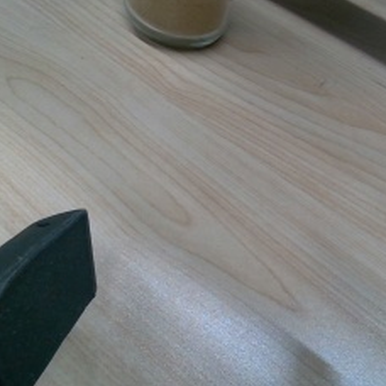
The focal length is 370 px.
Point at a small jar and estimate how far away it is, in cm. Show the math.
Position in the image: (180, 14)
Endpoints: (131, 21), (229, 21)
Apparent span = 229 - 131 = 98 px
True span ≈ 4.3 cm
Depth = focal length · true span / apparent span = 370 · 4.3 / 98 = 16.2 cm
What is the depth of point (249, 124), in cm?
14.1
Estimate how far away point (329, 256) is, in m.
0.112
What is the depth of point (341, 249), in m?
0.114
